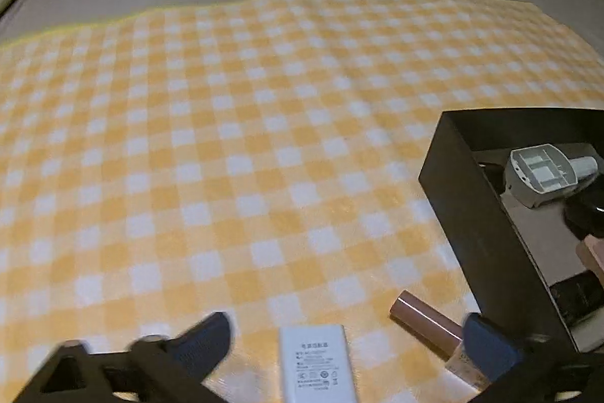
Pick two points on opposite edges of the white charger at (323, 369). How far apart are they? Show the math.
Actual size ~ 3.6 cm
Edges: (280, 373), (352, 368)
Size in pixels = sqrt((352 - 280)**2 + (373 - 368)**2) = 72 px
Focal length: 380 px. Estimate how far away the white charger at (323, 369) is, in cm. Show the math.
Depth = focal length * actual size / size in pixels = 380 * 3.6 / 72 = 19.0 cm
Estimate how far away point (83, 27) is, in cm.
34.7
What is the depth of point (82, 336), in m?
0.174
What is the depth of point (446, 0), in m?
0.487
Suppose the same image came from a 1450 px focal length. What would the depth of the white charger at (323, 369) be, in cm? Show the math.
Depth = focal length * actual size / size in pixels = 1450 * 3.6 / 72 = 72.5 cm
